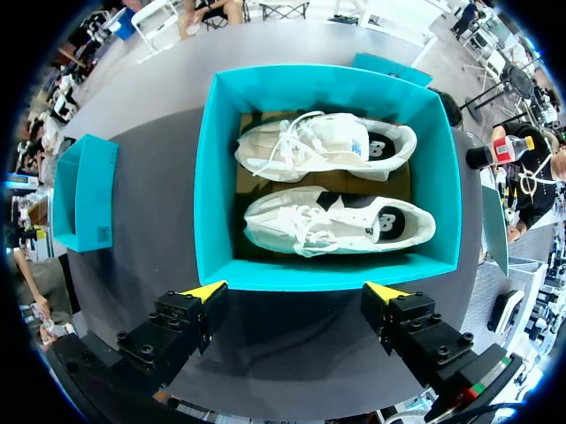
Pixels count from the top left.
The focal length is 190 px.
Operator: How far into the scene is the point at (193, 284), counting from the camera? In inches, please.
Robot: 13.4in
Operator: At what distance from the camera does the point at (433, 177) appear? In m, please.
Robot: 0.260m
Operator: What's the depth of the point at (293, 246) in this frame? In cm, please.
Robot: 25.7cm
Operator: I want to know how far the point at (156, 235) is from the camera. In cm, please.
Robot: 33.7cm
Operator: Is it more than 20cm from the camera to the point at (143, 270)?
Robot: Yes
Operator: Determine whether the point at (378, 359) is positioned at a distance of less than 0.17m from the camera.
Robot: No
